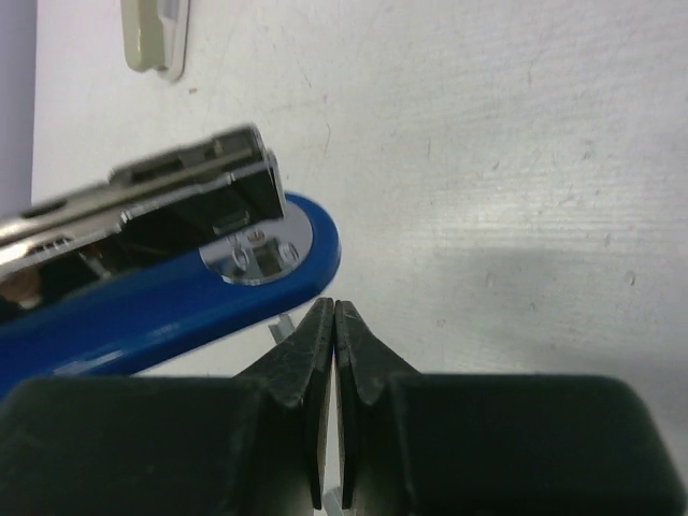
viewer distance to pixel (327, 134) = 25 centimeters.
camera range to pixel (189, 221) = 10 centimeters.
pixel (521, 170) camera distance = 18 centimeters.
pixel (166, 97) observed depth = 37 centimeters.
deeper object, pixel (446, 278) vs pixel (76, 344) = Pixel (446, 278).
